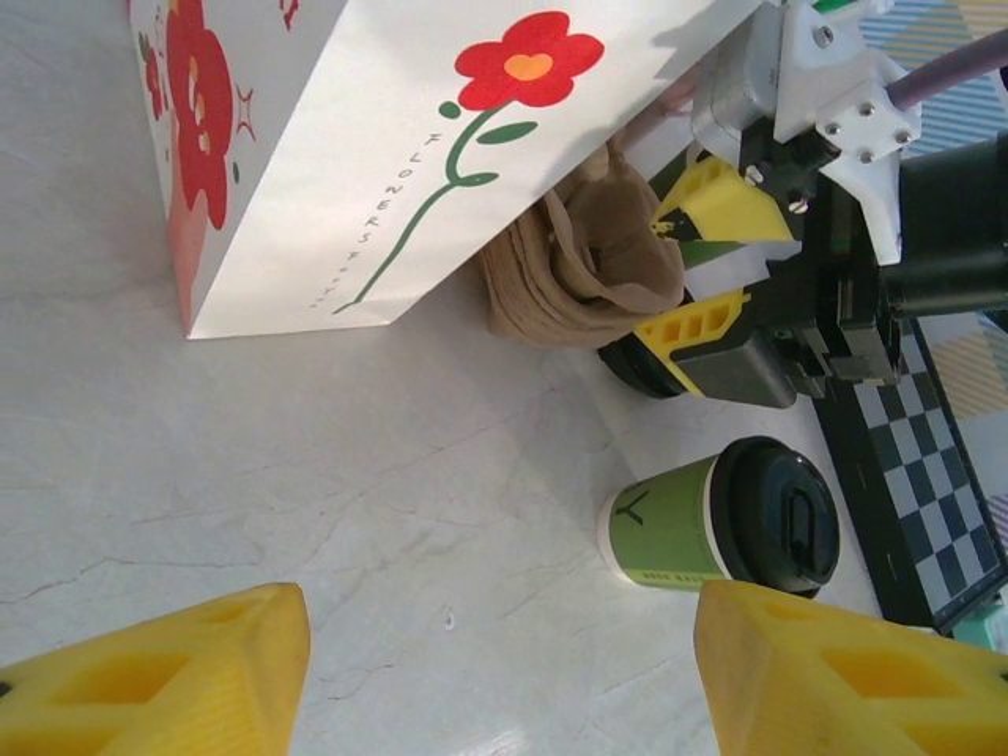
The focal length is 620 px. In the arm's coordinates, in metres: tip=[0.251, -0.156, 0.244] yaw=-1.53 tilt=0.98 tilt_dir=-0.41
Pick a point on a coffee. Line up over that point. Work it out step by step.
Coffee: at (693, 528)
Where the gripper would land: (214, 627)
Gap right in the image ≈ 0.208 m
Gap up in the image ≈ 0.047 m
Image right, in the arm's axes = (cos(yaw), sin(yaw)) = (cos(-1.53), sin(-1.53)) = (0.041, -0.999)
Image up, in the arm's axes = (-sin(yaw), cos(yaw)) = (0.999, 0.041)
Move = gap right * image right + gap up * image up = 0.208 * (0.041, -0.999) + 0.047 * (0.999, 0.041) = (0.055, -0.206) m
Target = tip + move = (0.251, -0.156) + (0.055, -0.206) = (0.306, -0.362) m
Distance to move = sqrt(0.055^2 + (-0.206)^2) = 0.213 m
Lined up before the move (within 0.02 m)? 0.213 >= 0.02, so no
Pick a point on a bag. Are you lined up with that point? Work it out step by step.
Bag: at (392, 142)
Where the gripper would land: (214, 627)
Gap right in the image ≈ -0.001 m
Gap up in the image ≈ 0.133 m
Image right, in the arm's axes = (cos(yaw), sin(yaw)) = (cos(-1.53), sin(-1.53)) = (0.041, -0.999)
Image up, in the arm's axes = (-sin(yaw), cos(yaw)) = (0.999, 0.041)
Move = gap right * image right + gap up * image up = -0.001 * (0.041, -0.999) + 0.133 * (0.999, 0.041) = (0.133, 0.006) m
Target = tip + move = (0.251, -0.156) + (0.133, 0.006) = (0.384, -0.150) m
Distance to move = sqrt(0.133^2 + 0.006^2) = 0.133 m
Lined up (within 0.02 m)? 0.133 >= 0.02, so no
